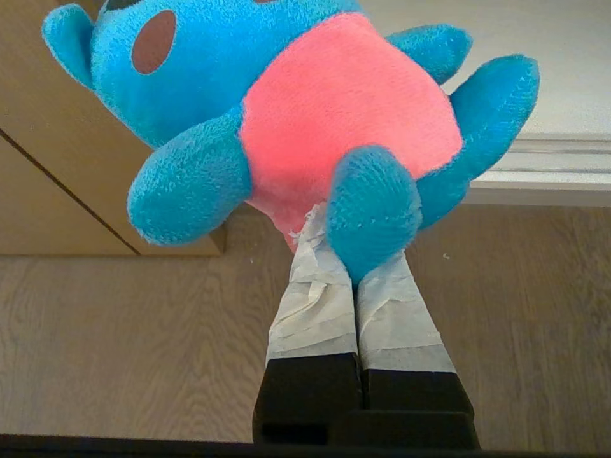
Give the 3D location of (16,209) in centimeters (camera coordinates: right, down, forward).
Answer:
(-41.8, -2.8, 59.2)

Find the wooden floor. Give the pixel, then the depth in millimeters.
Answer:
[24,356], 701 millimeters

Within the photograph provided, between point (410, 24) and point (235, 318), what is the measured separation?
2.152 ft

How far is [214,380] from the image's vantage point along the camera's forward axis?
26.02 inches

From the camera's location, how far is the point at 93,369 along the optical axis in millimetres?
681

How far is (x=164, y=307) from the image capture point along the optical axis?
716 mm

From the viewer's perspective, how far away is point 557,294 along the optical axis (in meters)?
0.690

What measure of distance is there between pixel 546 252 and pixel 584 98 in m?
0.301

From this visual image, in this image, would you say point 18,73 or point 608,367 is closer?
point 18,73

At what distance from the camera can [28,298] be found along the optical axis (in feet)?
2.428

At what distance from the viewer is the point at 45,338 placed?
709 mm

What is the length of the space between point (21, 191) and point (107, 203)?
4.28 inches

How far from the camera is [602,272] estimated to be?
701 millimetres

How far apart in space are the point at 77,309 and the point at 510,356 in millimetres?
736

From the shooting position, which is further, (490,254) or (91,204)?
(490,254)

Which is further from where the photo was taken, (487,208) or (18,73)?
(487,208)

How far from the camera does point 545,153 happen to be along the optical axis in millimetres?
726

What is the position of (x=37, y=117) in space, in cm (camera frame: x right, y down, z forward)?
(-27.0, -11.2, 41.4)
